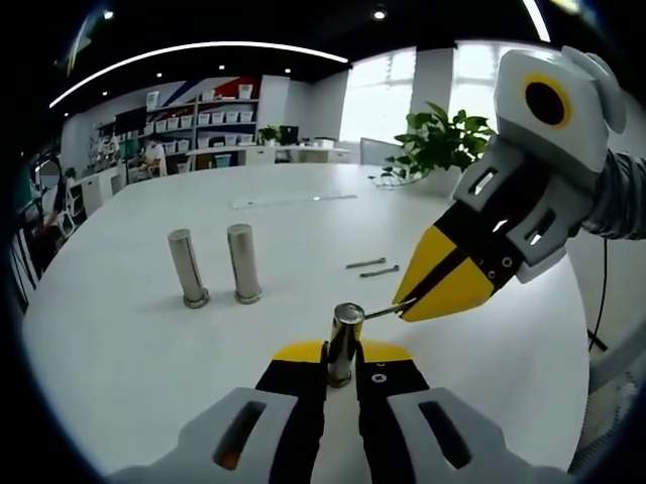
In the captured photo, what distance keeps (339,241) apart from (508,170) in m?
0.227

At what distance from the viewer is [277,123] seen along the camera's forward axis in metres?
4.601

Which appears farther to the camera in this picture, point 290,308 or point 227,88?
point 227,88

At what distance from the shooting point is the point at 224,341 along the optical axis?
129 mm

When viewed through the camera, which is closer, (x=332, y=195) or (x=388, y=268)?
(x=388, y=268)

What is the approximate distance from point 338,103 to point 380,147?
3453mm

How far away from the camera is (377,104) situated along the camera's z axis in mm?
3157

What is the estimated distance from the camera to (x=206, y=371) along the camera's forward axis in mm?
103

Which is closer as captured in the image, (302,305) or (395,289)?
(302,305)

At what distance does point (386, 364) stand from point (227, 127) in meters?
5.377

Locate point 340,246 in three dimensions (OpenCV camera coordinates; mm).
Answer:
(5, 0, 279)

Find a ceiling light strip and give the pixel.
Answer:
(202,44)

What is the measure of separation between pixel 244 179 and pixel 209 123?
4.716 metres

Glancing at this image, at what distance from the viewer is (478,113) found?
1.745m

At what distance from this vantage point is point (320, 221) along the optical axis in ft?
1.149

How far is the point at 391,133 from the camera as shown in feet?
10.038

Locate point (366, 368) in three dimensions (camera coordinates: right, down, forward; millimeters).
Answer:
(12, 49, 76)

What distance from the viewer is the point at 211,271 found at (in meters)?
0.195
